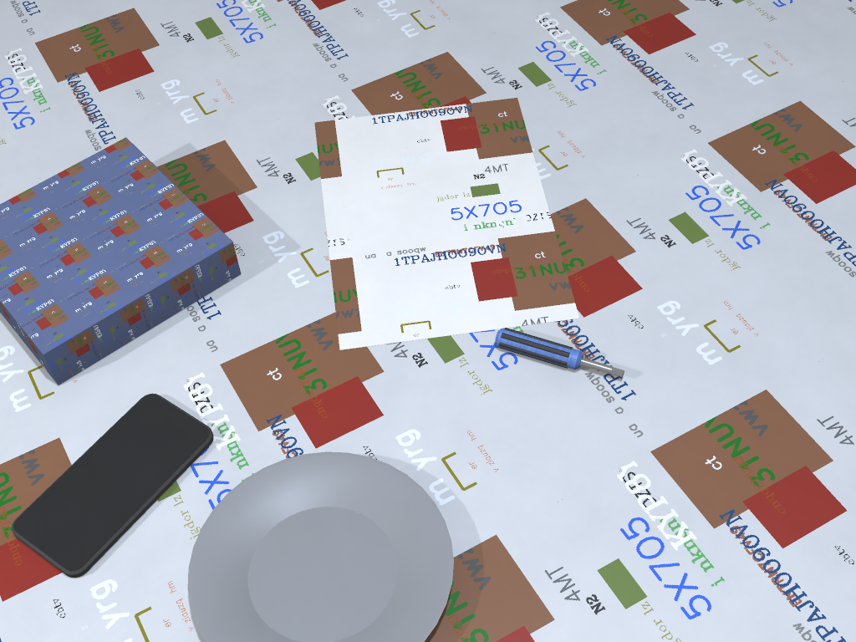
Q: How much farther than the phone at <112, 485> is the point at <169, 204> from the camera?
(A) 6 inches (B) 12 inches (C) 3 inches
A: A
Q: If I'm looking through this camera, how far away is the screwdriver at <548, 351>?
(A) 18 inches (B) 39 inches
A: B
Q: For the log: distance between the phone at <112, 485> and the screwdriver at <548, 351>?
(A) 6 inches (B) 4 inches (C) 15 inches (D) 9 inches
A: C
